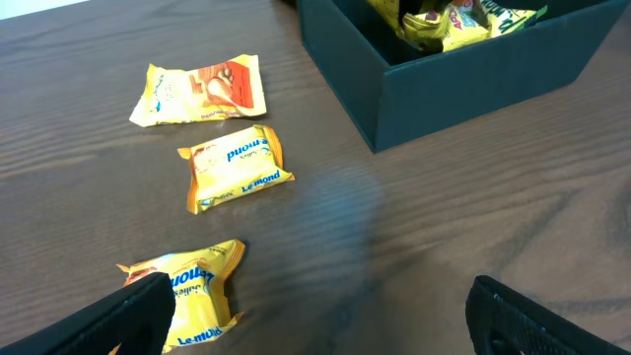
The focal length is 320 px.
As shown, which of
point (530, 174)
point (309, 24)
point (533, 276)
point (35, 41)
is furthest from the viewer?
point (35, 41)

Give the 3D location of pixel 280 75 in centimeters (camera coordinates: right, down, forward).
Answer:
(-3.9, -10.7, 33.3)

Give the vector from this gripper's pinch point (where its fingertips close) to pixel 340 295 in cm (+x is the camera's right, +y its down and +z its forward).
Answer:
(1.5, 3.9, 10.3)

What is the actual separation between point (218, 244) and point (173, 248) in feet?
0.11

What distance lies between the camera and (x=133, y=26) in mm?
423

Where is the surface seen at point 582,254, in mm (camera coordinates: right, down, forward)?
(168, 49, 201)

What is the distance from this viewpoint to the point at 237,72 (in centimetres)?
28.3

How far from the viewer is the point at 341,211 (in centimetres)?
23.3

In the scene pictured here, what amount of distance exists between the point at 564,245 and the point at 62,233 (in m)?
0.35

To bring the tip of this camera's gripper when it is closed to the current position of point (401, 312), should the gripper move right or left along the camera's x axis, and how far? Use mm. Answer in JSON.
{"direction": "right", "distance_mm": 51}

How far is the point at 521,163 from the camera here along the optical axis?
9.67 inches

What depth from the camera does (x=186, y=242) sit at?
0.749ft

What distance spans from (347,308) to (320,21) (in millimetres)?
231

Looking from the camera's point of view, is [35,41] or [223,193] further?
[35,41]

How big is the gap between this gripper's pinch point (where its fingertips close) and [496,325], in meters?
0.05

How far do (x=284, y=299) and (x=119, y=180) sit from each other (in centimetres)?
17.5

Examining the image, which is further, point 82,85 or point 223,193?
point 82,85

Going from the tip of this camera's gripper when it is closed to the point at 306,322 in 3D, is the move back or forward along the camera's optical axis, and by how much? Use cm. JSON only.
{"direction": "forward", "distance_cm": 9.6}

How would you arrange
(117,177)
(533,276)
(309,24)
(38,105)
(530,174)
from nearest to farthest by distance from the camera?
(533,276)
(530,174)
(117,177)
(309,24)
(38,105)

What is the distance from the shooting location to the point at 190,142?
11.24 inches

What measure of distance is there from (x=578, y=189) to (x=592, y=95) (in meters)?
0.11

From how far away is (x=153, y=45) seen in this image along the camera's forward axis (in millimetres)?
388

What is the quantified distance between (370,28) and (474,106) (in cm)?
16.1

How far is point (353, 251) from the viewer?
0.21m

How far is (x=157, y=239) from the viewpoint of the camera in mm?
231

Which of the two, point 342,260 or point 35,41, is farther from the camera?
point 35,41

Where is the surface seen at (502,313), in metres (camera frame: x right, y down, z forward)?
(0.045, 0.033, 0.078)
